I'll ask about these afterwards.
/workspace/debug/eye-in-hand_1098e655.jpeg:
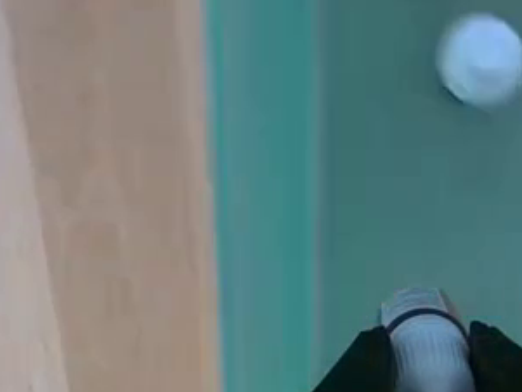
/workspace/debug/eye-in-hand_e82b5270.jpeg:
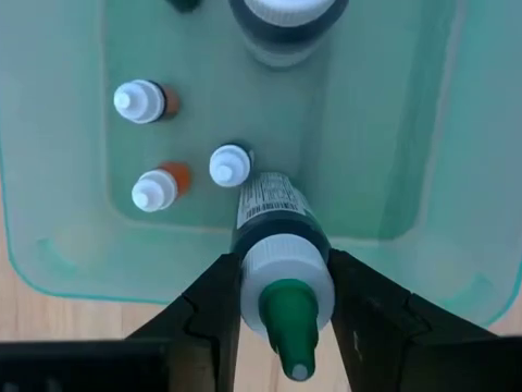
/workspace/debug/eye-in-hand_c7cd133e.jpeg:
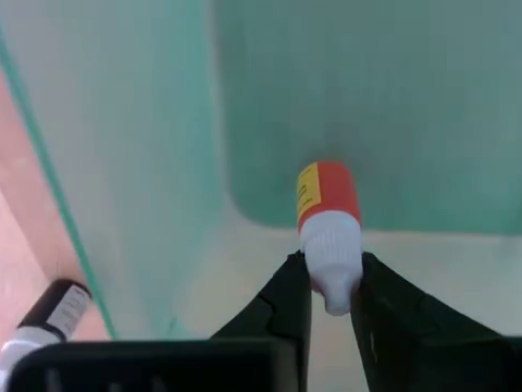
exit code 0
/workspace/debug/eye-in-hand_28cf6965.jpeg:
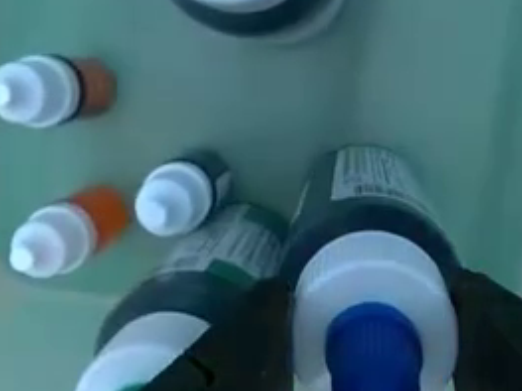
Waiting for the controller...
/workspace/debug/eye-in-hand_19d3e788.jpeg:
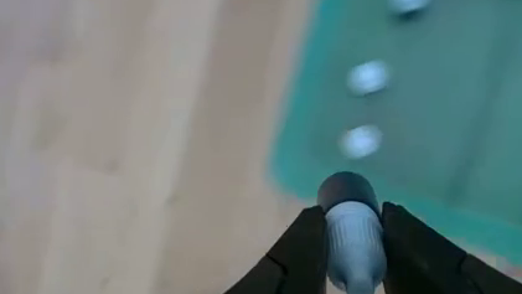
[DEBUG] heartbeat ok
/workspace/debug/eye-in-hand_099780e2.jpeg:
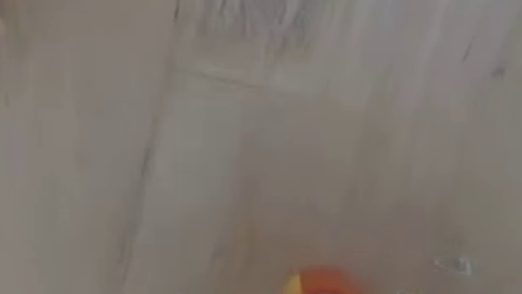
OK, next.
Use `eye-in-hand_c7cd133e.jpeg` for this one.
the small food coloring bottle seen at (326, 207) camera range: 9.5 cm
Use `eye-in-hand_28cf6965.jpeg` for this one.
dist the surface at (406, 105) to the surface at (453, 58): 2.0 cm
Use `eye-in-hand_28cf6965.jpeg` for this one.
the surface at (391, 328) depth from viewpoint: 9.3 cm
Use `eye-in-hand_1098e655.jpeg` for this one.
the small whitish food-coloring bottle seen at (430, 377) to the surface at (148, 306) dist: 12.3 cm
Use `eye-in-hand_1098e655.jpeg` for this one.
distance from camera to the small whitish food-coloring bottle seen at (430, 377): 8.4 cm
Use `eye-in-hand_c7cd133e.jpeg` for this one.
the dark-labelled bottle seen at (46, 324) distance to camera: 14.9 cm
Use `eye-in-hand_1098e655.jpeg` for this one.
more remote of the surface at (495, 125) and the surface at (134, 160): the surface at (134, 160)
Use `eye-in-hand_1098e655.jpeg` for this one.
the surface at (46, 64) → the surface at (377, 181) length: 10.0 cm
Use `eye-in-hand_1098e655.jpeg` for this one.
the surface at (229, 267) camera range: 17.9 cm
